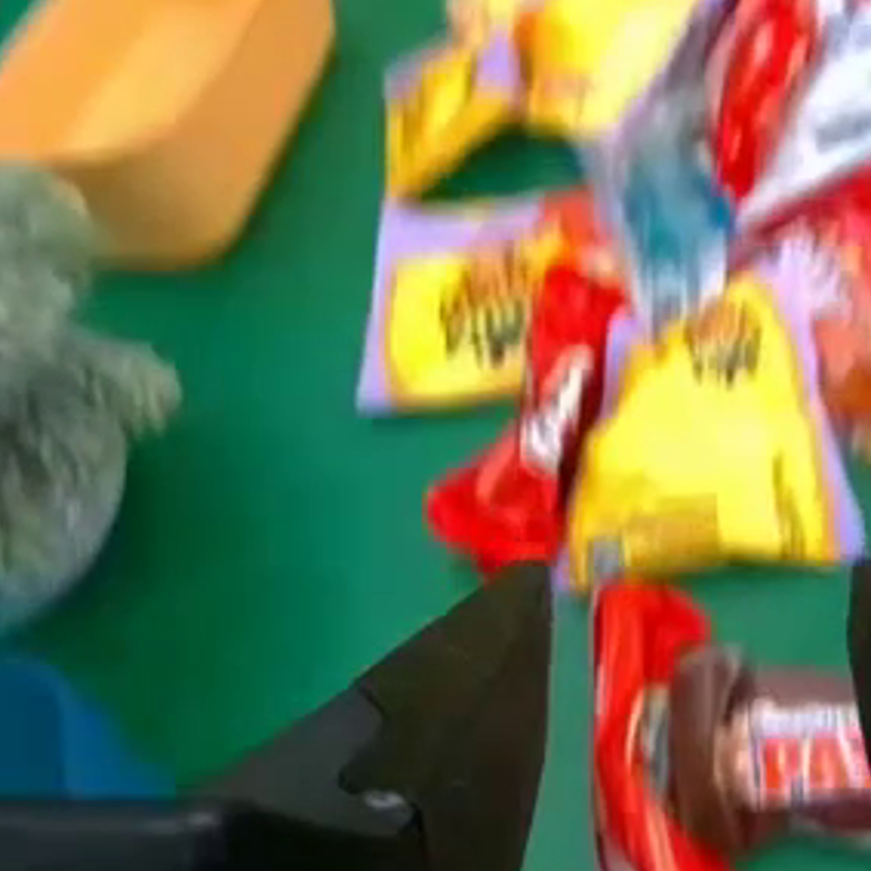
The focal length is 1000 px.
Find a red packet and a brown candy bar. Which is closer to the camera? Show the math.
Red packet: pixel (497, 503), depth ≈ 25.2 cm
Brown candy bar: pixel (764, 737), depth ≈ 21.3 cm
Depths: 21.3 < 25.2
Closer: brown candy bar
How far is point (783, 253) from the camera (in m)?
0.295
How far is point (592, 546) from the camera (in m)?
0.248
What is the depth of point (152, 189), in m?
0.300
